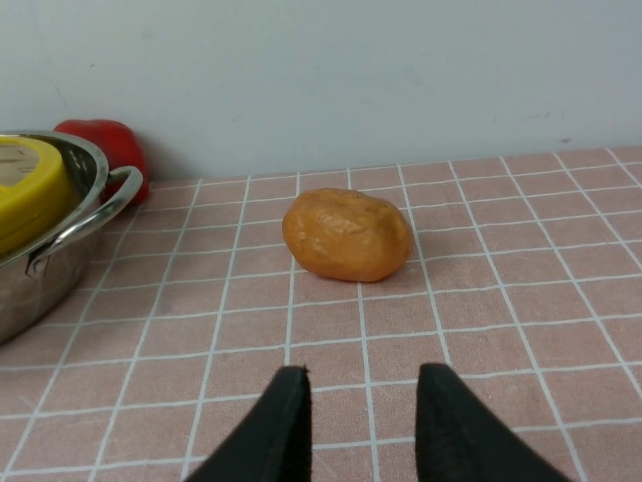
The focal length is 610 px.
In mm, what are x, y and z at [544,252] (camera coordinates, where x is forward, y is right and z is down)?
(434, 161, 8)

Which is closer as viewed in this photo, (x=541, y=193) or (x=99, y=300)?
(x=99, y=300)

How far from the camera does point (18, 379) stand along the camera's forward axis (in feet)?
1.248

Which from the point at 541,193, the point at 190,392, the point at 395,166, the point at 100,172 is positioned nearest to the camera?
the point at 190,392

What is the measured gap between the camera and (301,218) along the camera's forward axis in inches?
16.28

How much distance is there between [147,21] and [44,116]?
143 millimetres

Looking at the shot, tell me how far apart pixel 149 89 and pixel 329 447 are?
15.01 inches

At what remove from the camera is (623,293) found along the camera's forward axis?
1.262ft

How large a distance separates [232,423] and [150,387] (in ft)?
0.202

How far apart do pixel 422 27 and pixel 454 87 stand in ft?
0.203

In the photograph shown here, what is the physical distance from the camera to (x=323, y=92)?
552 millimetres

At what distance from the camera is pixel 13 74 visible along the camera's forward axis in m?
0.555

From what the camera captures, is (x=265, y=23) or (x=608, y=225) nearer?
(x=608, y=225)

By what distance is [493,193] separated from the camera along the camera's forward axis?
0.513 metres

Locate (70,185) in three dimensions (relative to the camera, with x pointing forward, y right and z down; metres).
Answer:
(0.440, -0.178, -0.040)

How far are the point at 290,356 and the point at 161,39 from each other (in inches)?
12.34

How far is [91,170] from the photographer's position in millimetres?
456

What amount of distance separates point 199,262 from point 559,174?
1.043 feet

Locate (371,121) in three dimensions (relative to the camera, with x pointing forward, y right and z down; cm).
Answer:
(56.7, 4.7, -11.2)

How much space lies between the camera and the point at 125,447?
326 millimetres

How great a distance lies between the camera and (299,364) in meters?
0.363

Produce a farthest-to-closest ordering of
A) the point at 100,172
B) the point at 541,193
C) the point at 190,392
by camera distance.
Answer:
the point at 541,193
the point at 100,172
the point at 190,392

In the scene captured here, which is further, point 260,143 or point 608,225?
point 260,143
